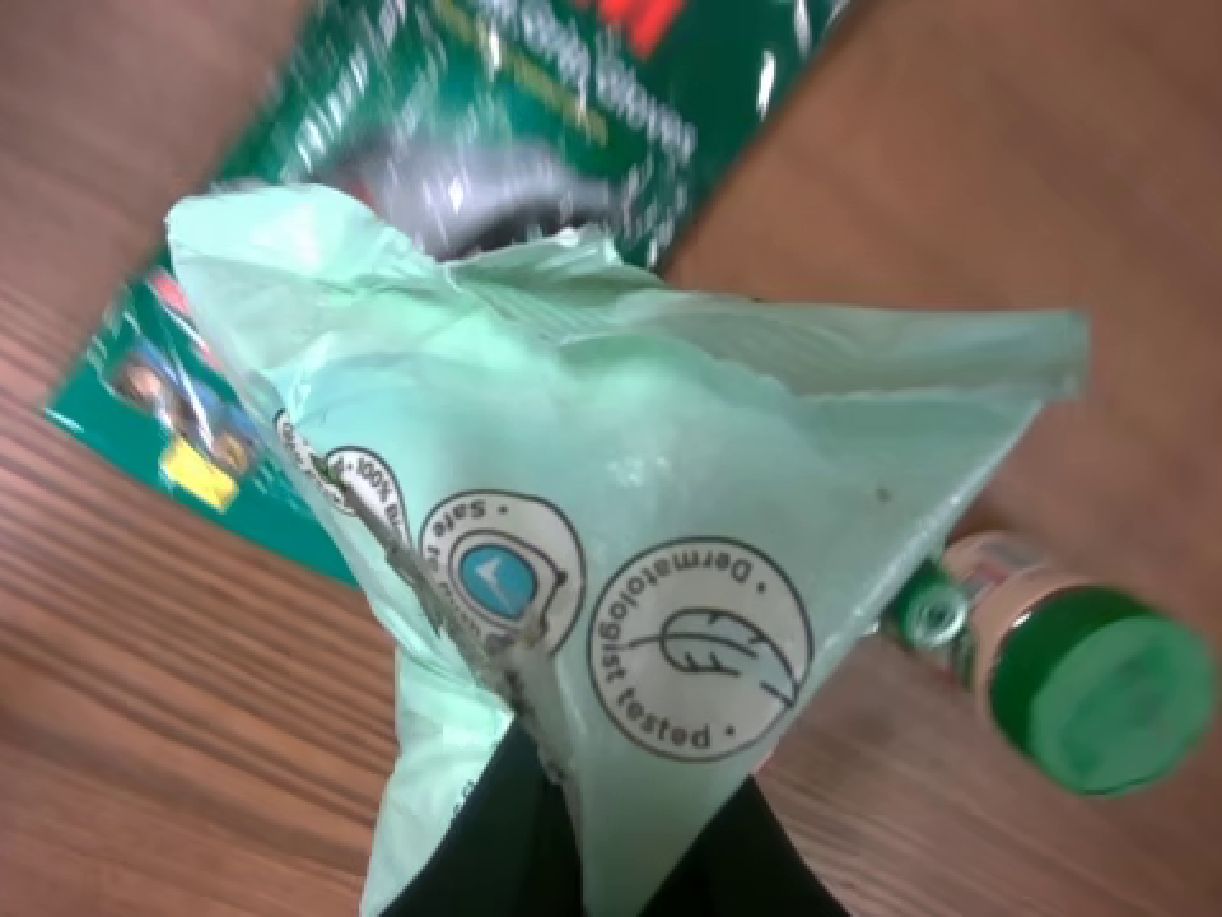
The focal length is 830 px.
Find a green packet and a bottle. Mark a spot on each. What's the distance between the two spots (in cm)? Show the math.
Green packet: pixel (518, 118), depth ≈ 25.7 cm
Bottle: pixel (1083, 673), depth ≈ 25.6 cm
Gap in the image plane ≈ 24.7 cm
Depth gap = 25.7 - 25.6 = 0.1 cm
Total distance = √(gap in the image plane² + depth gap²) = √(24.7² + 0.1²) = 24.7 cm
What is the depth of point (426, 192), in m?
0.26
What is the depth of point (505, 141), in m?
0.26
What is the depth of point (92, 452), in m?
0.27
